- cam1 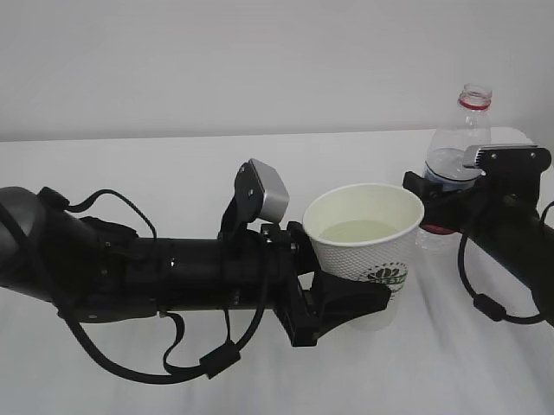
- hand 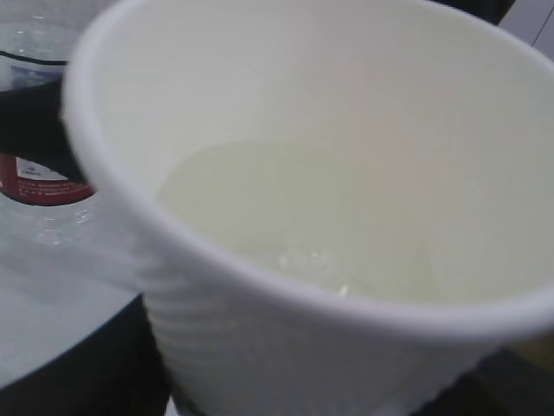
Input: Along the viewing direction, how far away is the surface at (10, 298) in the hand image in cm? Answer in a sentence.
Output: The camera sees the surface at (10, 298) in the hand image at a depth of 22.8 centimetres.
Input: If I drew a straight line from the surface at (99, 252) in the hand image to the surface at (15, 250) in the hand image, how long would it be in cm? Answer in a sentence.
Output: The distance separating the surface at (99, 252) in the hand image and the surface at (15, 250) in the hand image is roughly 4.7 centimetres.
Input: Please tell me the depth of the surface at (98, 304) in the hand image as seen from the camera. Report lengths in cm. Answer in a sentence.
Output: The distance from the camera to the surface at (98, 304) in the hand image is 25.3 centimetres.
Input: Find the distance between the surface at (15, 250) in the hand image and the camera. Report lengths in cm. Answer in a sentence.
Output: The surface at (15, 250) in the hand image lies at roughly 25.5 centimetres from the camera.
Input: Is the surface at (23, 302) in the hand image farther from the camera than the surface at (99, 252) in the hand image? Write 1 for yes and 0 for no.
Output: 0
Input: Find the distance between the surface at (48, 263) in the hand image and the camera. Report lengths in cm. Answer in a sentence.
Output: The camera's distance to the surface at (48, 263) in the hand image comes out to 25.8 centimetres.
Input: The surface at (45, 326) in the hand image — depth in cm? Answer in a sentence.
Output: Measured from the camera, the surface at (45, 326) in the hand image is 22.6 centimetres away.
